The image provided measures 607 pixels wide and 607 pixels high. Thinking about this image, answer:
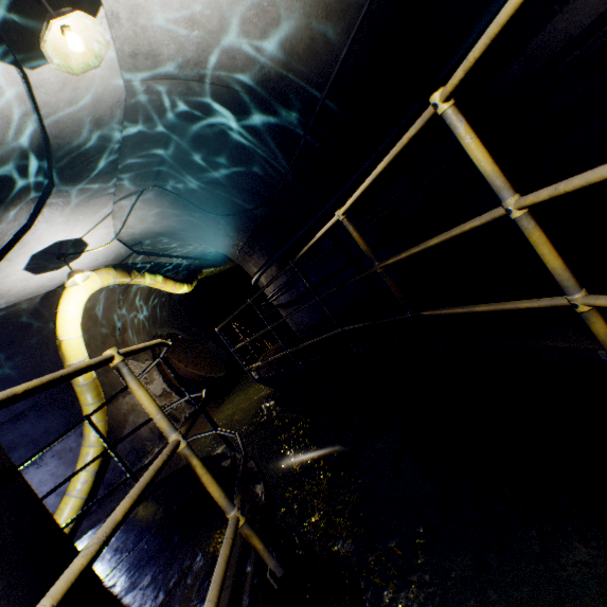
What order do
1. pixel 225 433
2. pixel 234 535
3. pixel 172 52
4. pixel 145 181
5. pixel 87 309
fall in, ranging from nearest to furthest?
pixel 234 535
pixel 225 433
pixel 172 52
pixel 145 181
pixel 87 309

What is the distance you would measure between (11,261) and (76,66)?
12.0 ft

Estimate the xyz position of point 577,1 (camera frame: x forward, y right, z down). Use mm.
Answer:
(1911, 1487, -1640)

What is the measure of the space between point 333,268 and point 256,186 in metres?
1.77

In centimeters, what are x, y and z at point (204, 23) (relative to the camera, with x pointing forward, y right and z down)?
(322, -94, -266)

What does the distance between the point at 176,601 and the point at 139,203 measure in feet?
18.4

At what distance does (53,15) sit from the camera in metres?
2.15

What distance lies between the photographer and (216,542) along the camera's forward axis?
6.71 ft

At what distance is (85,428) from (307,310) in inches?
203

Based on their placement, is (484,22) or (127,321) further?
(127,321)

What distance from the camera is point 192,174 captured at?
5304 mm

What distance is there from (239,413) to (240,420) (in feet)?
2.49

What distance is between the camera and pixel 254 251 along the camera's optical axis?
649 centimetres

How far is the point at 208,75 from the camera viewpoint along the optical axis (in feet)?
12.5

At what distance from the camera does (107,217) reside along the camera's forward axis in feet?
18.1

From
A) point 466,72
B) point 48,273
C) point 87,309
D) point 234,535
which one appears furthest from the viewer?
point 87,309

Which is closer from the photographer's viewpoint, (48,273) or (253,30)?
(253,30)

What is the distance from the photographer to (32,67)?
2.77 metres

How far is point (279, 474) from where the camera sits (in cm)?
470

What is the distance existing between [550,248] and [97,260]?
24.1 ft

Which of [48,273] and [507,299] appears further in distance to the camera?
[48,273]

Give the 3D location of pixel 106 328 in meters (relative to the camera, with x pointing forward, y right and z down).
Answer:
(8.70, -5.18, 0.67)

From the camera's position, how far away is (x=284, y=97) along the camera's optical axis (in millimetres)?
3971
